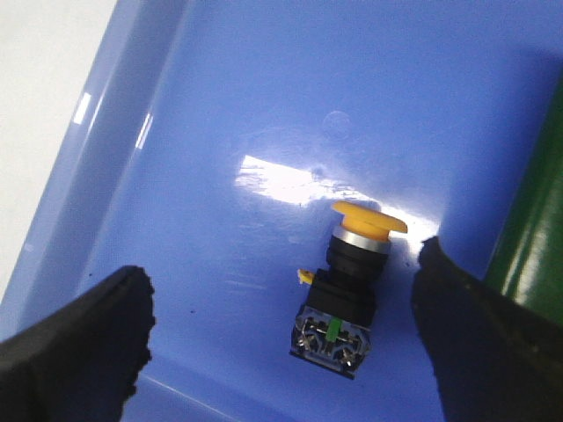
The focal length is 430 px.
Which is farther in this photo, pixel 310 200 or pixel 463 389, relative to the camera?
pixel 310 200

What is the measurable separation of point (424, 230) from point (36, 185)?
230 millimetres

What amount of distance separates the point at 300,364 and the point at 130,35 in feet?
0.664

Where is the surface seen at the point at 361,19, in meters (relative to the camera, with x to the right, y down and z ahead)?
(0.045, -0.097, 0.245)

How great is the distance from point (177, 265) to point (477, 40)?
20.7cm

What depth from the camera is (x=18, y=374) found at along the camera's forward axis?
63 millimetres

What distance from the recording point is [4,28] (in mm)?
278

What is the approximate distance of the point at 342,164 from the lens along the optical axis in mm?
240

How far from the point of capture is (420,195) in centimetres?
23.2

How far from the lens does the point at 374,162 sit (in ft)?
0.780

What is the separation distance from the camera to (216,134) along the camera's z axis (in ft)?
0.827

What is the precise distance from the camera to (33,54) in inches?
10.76

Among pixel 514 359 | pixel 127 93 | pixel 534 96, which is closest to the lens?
pixel 514 359

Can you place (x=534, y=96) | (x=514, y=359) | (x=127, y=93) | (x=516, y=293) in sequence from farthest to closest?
(x=127, y=93)
(x=534, y=96)
(x=516, y=293)
(x=514, y=359)

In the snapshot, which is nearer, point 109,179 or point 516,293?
point 516,293

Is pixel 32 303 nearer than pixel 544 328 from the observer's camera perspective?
No

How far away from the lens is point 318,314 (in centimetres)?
20.8

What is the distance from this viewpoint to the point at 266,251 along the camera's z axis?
24.2 cm

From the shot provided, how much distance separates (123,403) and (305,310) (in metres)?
0.121

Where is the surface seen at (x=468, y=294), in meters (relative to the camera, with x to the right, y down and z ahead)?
(0.038, 0.021, 0.088)

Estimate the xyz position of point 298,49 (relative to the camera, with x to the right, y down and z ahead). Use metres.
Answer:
(0.009, -0.082, 0.249)

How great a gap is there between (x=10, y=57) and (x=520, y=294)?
31.0 cm

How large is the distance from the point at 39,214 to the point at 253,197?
11.8 centimetres
